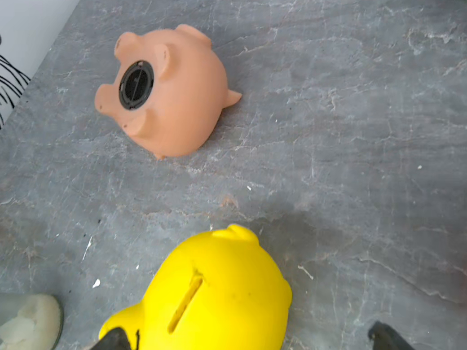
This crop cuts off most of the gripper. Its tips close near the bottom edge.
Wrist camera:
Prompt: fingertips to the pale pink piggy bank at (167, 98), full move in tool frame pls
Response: left 7.2 cm, up 2.3 cm, forward 19.2 cm

